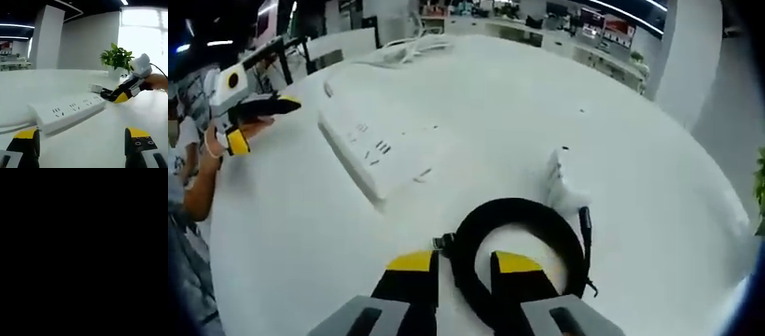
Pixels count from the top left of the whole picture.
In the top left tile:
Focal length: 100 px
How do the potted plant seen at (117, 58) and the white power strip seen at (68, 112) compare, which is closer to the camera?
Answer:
The white power strip is nearer the lens.
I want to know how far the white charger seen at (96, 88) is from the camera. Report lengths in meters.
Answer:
I'd say 0.431m.
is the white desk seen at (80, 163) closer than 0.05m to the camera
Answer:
no
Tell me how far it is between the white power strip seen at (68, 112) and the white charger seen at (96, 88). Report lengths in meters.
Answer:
Somewhere around 0.257m.
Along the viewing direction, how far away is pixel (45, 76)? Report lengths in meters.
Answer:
Its depth is about 0.584m.
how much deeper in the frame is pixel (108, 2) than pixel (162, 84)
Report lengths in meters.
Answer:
It's 1.767m deeper.
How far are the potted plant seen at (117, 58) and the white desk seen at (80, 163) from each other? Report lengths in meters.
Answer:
The distance is about 0.950m.
